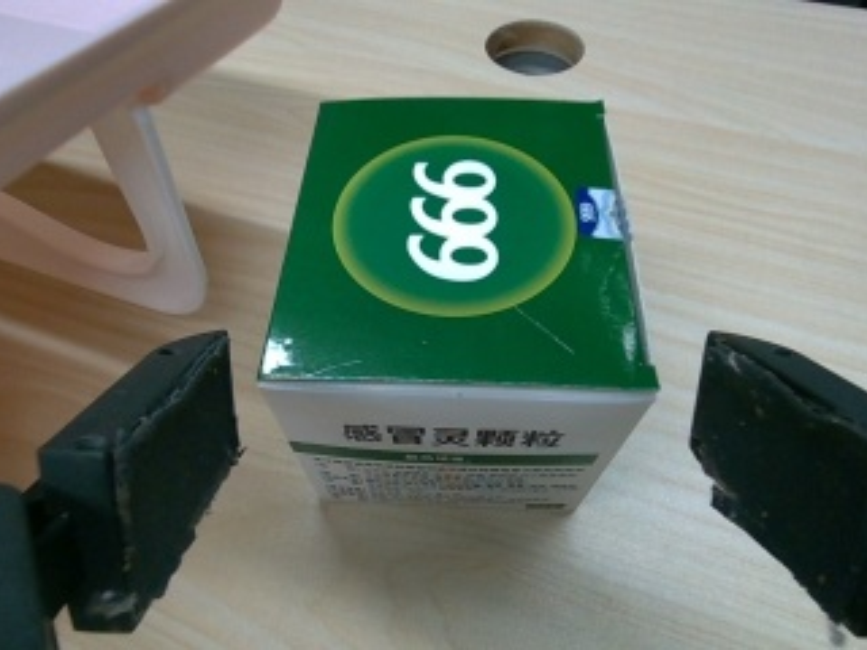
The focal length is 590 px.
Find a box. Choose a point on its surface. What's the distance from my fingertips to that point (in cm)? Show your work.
Where the fingertips would meet: pixel (457, 358), depth ≈ 11.2 cm
Box: pixel (461, 291), depth ≈ 12.2 cm
Ahead = object depth − fingertip depth = 12.2 − 11.2 = 1.0 cm
Right of the fingertips ≈ 0.2 cm
Down from the fingertips ≈ -1.3 cm
Distance = √(ahead² + right² + down²) = √(1.0² + 0.2² + (-1.3)²) = 1.7 cm
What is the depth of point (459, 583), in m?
0.161
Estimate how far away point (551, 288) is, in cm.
12.2
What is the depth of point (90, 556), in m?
0.066
